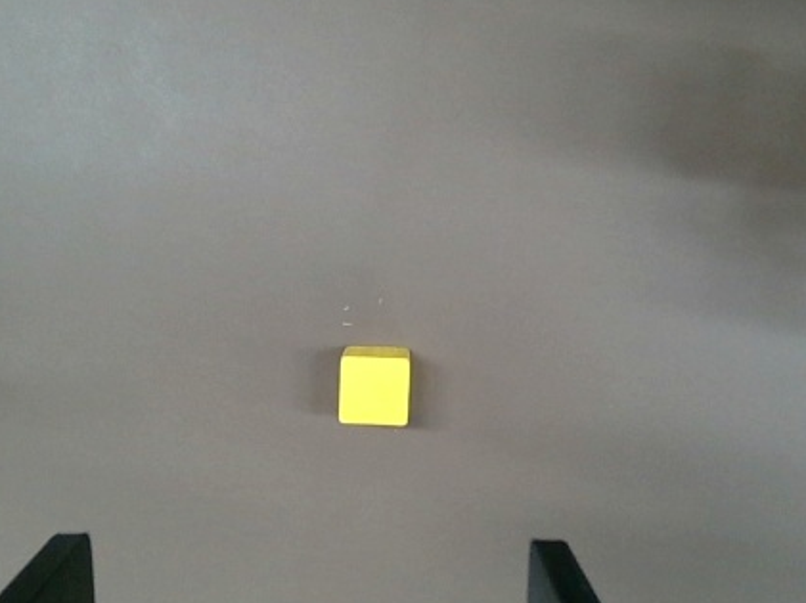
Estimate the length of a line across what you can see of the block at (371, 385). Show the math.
Real size ≈ 5.3 cm
Edge pixels: (337, 384), (411, 387)
Apparent size = √((411 − 337)² + (387 − 384)²) = 74 px
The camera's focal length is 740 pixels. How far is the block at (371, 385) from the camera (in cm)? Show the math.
Depth = focal length × real size / apparent size = 740 × 5.3 / 74 = 53.0 cm
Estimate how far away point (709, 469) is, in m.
0.57
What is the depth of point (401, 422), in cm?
53.2
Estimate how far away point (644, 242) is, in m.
0.56
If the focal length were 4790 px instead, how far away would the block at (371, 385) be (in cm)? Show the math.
Depth = focal length × real size / apparent size = 4790 × 5.3 / 74 = 343.1 cm
